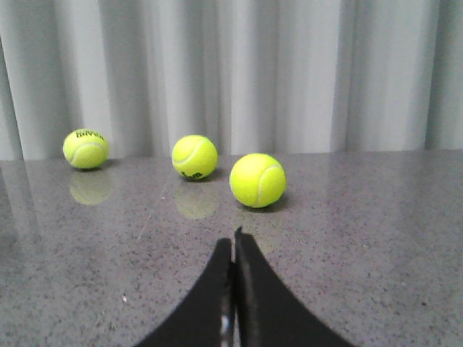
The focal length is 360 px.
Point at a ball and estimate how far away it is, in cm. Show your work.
Pixel: (257, 177)
Endpoints: (229, 180), (286, 180)
Size in the image = 286 - 229 = 57 px
Real size ≈ 6.7 cm
Depth = focal length × real size / size in the image = 360 × 6.7 / 57 = 42.3 cm
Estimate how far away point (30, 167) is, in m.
0.61
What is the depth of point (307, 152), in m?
0.68
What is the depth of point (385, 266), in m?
0.32
